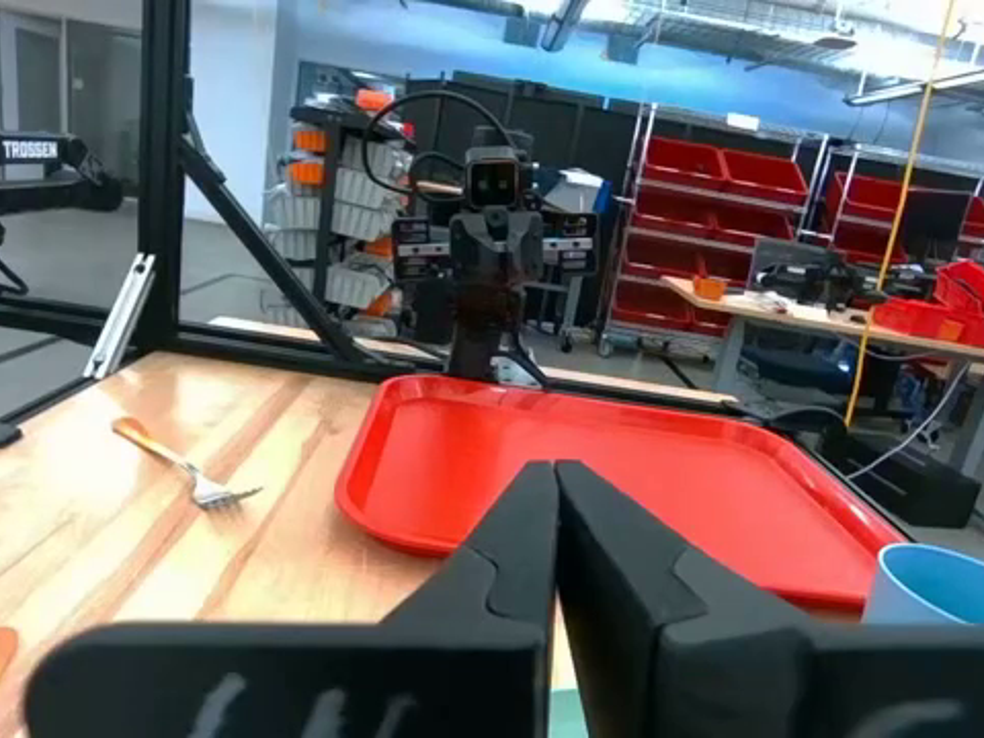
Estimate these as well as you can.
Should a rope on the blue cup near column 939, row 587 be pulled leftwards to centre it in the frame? yes
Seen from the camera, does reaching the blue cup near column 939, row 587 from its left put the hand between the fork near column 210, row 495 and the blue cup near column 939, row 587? yes
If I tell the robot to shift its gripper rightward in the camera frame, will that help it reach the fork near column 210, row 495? no
